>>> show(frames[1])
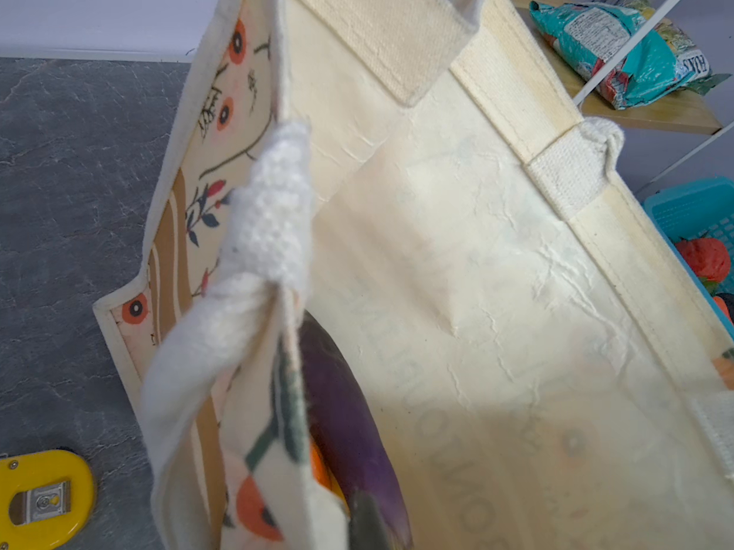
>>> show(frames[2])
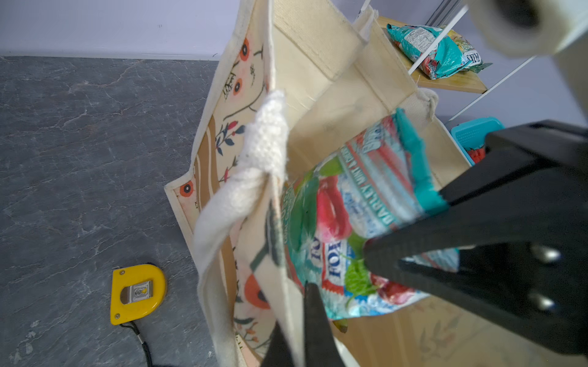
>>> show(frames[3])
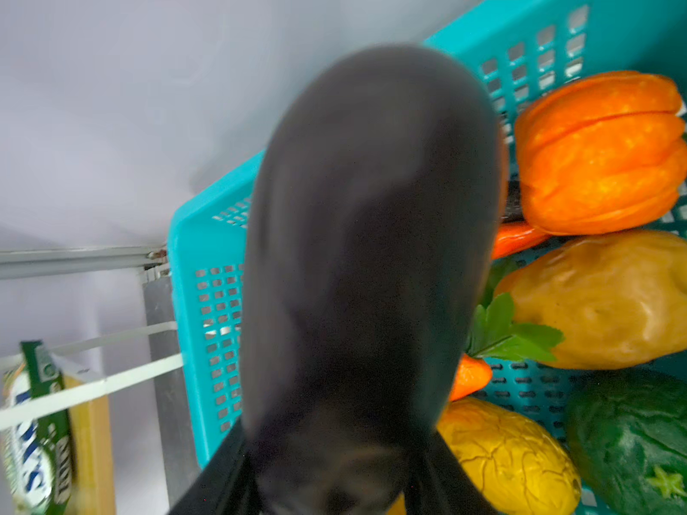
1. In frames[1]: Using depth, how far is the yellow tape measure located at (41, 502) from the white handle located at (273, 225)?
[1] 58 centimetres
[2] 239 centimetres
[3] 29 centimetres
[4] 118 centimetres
[3] 29 centimetres
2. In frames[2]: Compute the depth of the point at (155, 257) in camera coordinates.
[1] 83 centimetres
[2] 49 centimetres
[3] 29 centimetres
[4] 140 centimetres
[3] 29 centimetres
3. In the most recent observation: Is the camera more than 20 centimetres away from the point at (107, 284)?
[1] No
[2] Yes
[2] Yes
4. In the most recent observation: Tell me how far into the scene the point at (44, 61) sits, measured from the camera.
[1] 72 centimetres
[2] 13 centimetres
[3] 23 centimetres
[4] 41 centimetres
[2] 13 centimetres
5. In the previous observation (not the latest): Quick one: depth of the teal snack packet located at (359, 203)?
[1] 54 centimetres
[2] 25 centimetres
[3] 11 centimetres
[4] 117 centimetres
[3] 11 centimetres
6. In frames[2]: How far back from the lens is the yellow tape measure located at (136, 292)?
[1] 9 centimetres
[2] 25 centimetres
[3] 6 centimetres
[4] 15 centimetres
[2] 25 centimetres
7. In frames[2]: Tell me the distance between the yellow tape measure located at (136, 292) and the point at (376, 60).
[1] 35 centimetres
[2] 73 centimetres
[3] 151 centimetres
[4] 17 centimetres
[1] 35 centimetres
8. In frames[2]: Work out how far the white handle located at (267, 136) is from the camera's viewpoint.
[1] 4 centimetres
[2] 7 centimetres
[2] 7 centimetres
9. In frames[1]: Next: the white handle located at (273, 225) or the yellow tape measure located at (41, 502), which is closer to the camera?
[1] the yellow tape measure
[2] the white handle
[2] the white handle
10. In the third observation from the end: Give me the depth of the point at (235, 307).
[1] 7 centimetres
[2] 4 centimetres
[1] 7 centimetres
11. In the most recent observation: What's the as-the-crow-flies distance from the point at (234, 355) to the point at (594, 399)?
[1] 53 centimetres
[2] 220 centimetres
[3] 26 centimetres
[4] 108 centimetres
[3] 26 centimetres
